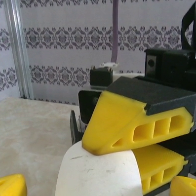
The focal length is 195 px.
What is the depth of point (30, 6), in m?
0.655
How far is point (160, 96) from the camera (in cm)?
10.9
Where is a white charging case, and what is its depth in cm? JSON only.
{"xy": [100, 192], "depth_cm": 8.4}
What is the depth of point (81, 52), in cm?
66.0
